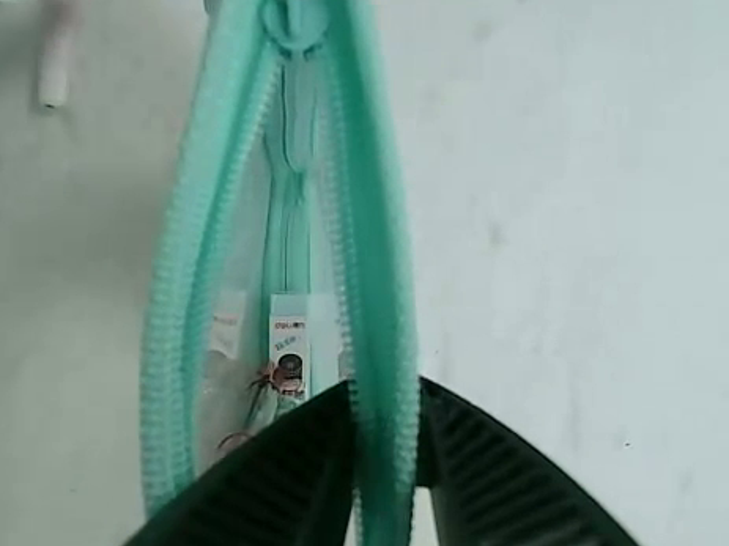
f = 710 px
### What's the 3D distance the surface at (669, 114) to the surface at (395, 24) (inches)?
They're about 5.6 inches apart.

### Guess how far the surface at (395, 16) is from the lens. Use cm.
The camera is 33.5 centimetres from the surface at (395, 16).

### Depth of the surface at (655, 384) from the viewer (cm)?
That's 32.1 centimetres.

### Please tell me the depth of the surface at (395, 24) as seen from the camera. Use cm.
Roughly 33.4 centimetres from the viewpoint.

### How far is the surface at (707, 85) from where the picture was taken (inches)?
I'd estimate 13.6 inches.

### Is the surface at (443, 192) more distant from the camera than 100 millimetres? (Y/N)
Y

